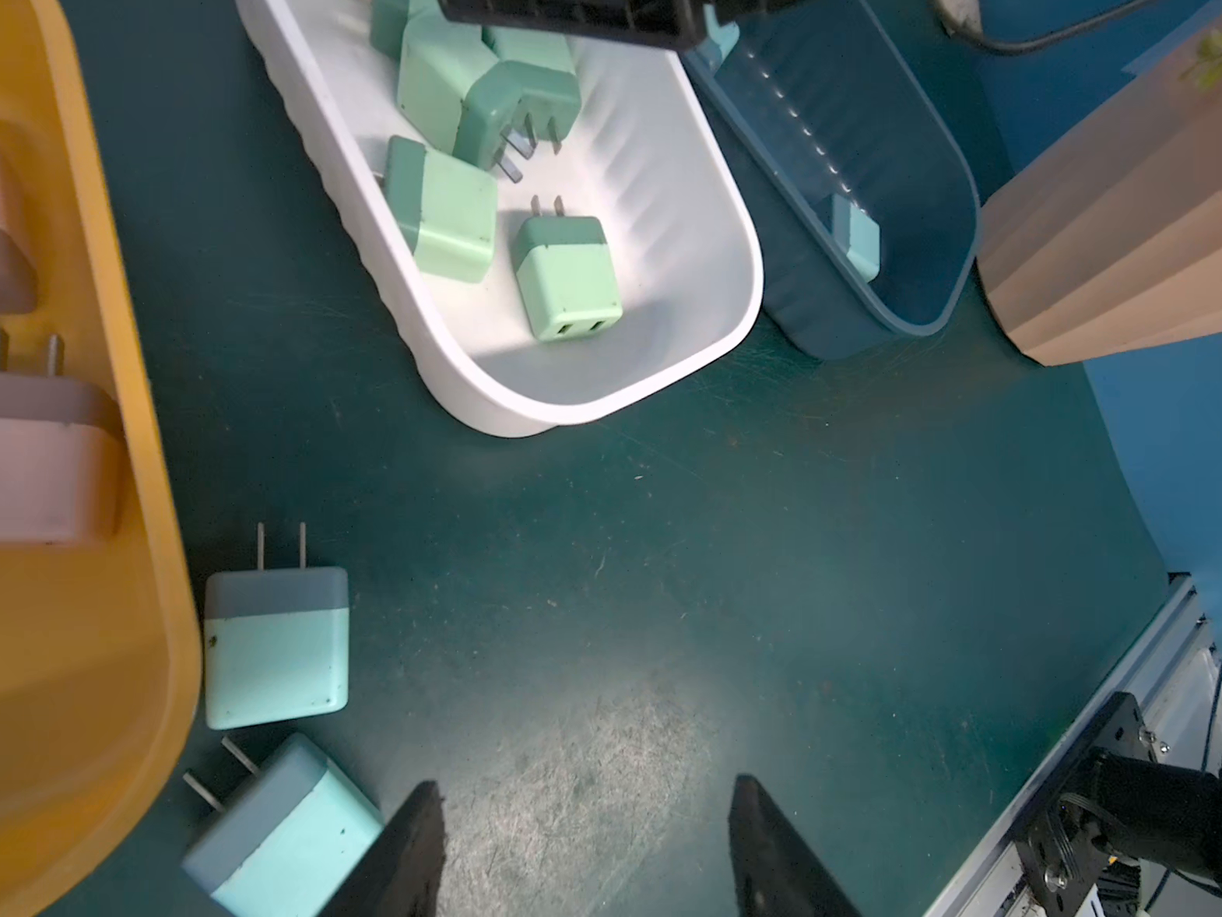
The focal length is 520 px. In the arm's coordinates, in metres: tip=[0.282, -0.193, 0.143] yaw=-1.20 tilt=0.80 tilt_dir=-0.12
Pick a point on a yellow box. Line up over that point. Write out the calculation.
Yellow box: at (23, 655)
Spot straight below the gripper: (448, 685)
Offset right in the picture ≈ -0.127 m
Offset up in the picture ≈ 0.016 m
Picture right, in the arm's axes = (cos(yaw), sin(yaw)) = (cos(-1.20), sin(-1.20)) = (0.362, -0.932)
Picture up, in the arm's axes = (-sin(yaw), cos(yaw)) = (0.932, 0.362)
Move = offset right × picture right + offset up × picture up = -0.127 × (0.362, -0.932) + 0.016 × (0.932, 0.362) = (-0.031, 0.124) m
Target = tip + move = (0.282, -0.193) + (-0.031, 0.124) = (0.251, -0.069) m
Length of the move = √((-0.031)² + 0.124²) = 0.128 m
Lined up before moving (within 0.02 m)? 0.128 ≥ 0.02, so no
